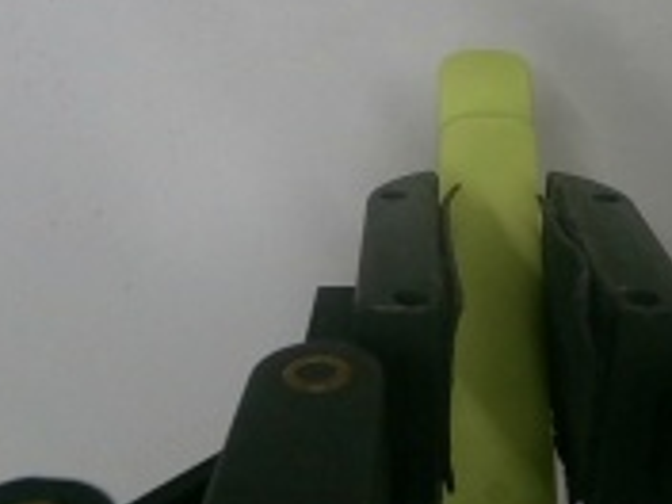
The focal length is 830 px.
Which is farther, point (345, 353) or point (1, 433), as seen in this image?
point (1, 433)

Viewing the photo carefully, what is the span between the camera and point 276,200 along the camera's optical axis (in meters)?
0.138

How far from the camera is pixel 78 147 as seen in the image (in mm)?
147

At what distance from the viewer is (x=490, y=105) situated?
105 mm

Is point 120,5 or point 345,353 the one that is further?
point 120,5

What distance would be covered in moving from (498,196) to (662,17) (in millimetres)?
55

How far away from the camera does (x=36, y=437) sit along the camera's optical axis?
14.2 centimetres

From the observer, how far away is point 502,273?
0.094 meters

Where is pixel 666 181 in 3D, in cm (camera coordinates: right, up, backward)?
(5.2, 1.1, -12.5)

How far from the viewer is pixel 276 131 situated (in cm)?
14.0

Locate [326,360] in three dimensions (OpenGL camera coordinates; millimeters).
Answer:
(-1, -10, -76)

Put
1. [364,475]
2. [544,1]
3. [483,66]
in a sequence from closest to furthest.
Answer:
1. [364,475]
2. [483,66]
3. [544,1]

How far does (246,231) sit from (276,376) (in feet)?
0.221

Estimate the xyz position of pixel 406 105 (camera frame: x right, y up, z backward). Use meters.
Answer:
(0.012, 0.024, -0.136)

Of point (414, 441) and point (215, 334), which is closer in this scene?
point (414, 441)

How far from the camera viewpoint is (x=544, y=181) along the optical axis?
11.4 centimetres

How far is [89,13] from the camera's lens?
0.150 meters

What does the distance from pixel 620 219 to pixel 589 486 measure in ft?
0.096

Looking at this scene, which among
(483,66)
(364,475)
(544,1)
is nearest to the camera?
(364,475)

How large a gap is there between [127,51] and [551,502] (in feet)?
0.343

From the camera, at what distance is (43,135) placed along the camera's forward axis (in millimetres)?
149

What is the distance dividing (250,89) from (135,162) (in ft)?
0.075

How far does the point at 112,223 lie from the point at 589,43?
8.5 cm
